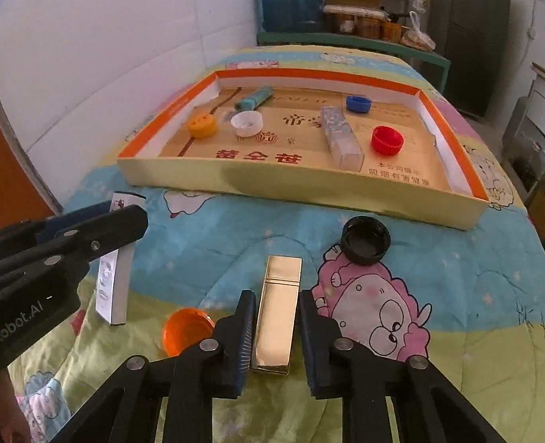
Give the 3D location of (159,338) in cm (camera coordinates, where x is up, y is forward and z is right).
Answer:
(-6.5, 11.6, -6.5)

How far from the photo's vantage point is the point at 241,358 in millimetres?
68

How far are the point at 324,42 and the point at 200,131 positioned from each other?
2.825 ft

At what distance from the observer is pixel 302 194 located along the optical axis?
0.537ft

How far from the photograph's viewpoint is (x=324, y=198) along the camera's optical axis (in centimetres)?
16.2

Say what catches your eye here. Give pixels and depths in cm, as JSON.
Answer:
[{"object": "black cap", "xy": [365, 240], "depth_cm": 14.1}, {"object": "gold lighter", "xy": [278, 307], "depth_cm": 10.6}, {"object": "orange cap", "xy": [186, 329], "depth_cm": 11.5}]

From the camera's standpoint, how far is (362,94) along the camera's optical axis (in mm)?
293

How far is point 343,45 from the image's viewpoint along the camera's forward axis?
0.754 metres

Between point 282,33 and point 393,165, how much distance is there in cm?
91.7

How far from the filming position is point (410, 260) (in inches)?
5.37

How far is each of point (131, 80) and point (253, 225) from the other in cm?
30.9

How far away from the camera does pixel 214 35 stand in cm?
47.2

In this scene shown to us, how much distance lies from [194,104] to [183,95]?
2.5 centimetres

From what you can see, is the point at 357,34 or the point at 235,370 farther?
the point at 357,34

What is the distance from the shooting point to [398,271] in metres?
0.133

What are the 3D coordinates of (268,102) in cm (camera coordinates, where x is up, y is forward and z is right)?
(14.8, 27.9, -0.5)

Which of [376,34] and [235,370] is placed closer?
[235,370]

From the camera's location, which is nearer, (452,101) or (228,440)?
(228,440)
